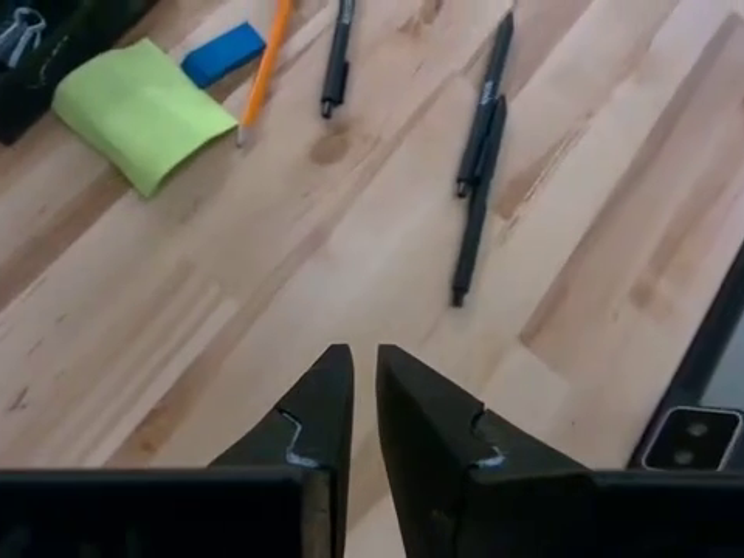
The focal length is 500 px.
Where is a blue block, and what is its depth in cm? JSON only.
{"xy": [236, 47], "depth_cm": 29.7}
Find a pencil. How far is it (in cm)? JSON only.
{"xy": [267, 67], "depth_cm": 29.7}
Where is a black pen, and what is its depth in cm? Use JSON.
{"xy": [335, 78], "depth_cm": 30.4}
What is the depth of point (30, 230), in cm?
25.7
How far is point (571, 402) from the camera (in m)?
0.287
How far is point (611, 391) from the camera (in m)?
0.293
